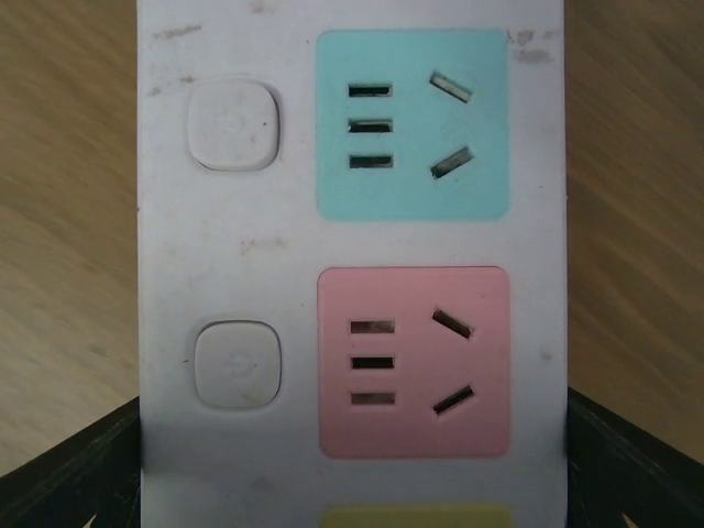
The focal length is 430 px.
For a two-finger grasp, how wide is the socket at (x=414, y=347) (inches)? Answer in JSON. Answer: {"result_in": 1.2}
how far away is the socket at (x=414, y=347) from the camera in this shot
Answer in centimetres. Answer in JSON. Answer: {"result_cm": 7.1}
